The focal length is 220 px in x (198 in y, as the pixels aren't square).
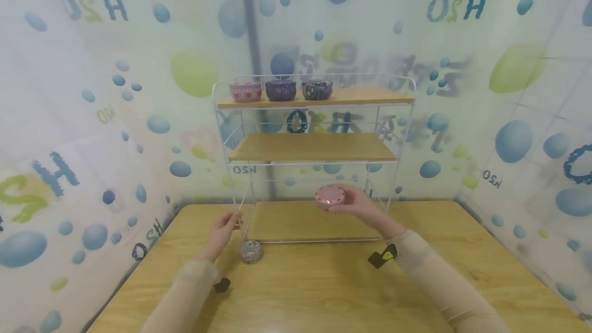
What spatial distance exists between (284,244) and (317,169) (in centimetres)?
29.6

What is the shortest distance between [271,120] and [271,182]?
24.9cm

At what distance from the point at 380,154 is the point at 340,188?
136 mm

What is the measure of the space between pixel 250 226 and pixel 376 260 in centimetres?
39.0

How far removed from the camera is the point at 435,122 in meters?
0.67

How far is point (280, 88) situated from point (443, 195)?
710mm

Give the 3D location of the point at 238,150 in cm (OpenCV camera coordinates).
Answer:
(-15.2, -4.2, 53.6)

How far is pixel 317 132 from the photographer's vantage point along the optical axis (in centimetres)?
68.7

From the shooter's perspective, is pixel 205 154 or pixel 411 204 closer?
pixel 205 154

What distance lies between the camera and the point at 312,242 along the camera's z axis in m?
0.63

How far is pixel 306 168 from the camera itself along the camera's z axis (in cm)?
77.8

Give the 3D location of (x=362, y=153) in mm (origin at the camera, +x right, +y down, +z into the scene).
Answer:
(147, -34, 522)

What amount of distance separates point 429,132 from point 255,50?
22.41 inches

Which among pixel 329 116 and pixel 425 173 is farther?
pixel 425 173

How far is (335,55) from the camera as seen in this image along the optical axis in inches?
23.35

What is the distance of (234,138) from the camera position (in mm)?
644

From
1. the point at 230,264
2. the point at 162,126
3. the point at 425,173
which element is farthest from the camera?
the point at 425,173

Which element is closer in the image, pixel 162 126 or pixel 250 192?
pixel 162 126

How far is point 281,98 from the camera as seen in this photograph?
1.382 feet

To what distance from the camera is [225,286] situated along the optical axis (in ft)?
1.62

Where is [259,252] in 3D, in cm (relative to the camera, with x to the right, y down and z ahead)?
(-10.7, 25.2, 57.6)

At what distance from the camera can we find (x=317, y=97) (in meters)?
0.42

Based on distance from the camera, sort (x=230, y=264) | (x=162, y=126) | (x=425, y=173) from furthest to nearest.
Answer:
(x=425, y=173) > (x=162, y=126) > (x=230, y=264)
